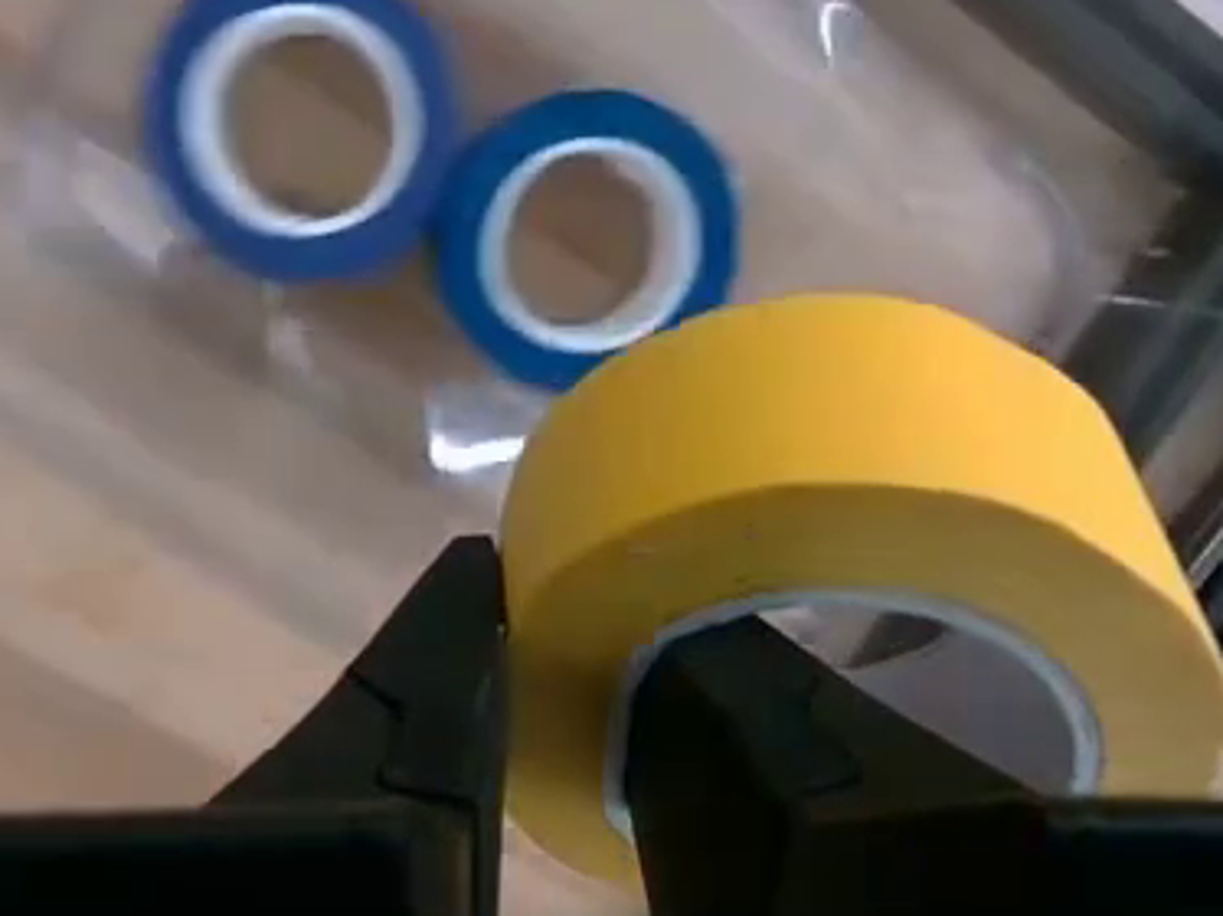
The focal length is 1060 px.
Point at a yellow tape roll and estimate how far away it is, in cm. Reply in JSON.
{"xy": [825, 446], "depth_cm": 7.9}
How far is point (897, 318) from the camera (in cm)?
9.2
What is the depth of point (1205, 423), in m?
0.259
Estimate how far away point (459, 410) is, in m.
0.247
